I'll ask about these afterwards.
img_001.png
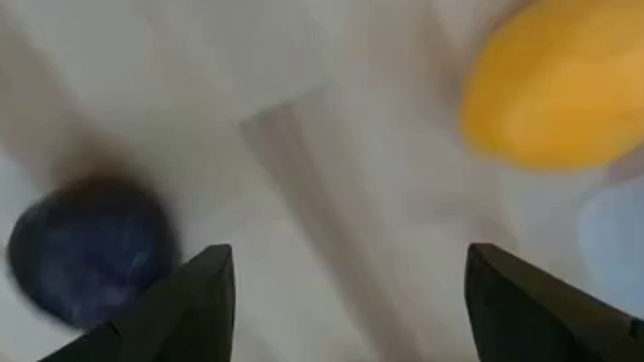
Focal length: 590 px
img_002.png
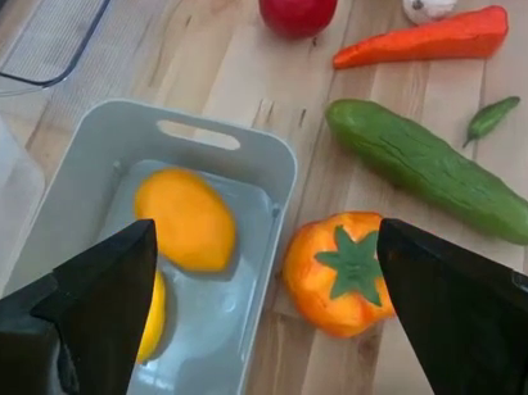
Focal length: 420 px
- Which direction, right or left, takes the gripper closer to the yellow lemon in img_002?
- left
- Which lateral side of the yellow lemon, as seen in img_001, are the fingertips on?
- left
